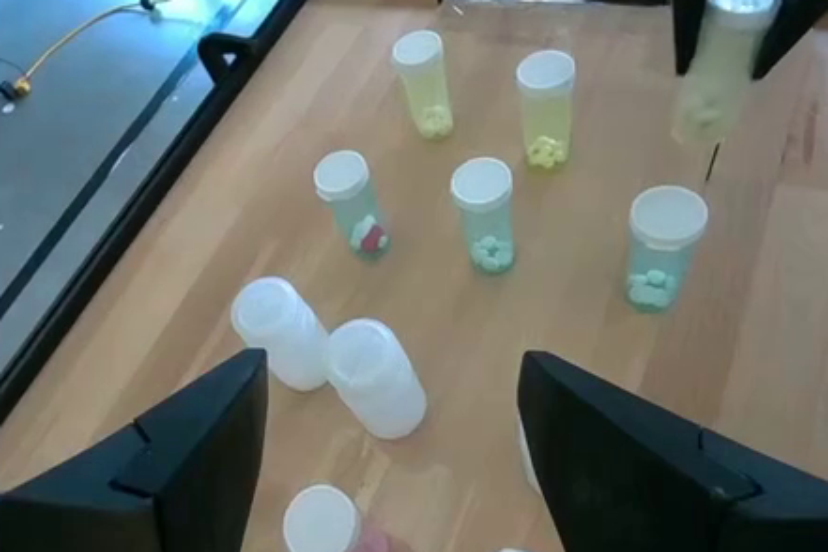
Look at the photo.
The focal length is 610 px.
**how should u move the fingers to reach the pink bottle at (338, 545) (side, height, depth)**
Left: 0.010 m, then down: 0.097 m, then forward: 0.065 m

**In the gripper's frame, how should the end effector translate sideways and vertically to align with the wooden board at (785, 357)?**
Right: 0.273 m, then down: 0.120 m

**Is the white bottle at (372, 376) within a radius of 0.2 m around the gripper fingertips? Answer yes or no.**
Yes

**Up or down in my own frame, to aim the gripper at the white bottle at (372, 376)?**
Down

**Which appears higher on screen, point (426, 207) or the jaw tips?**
Point (426, 207)

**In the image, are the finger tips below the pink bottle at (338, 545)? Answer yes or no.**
No

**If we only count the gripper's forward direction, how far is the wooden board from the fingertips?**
0.247 m

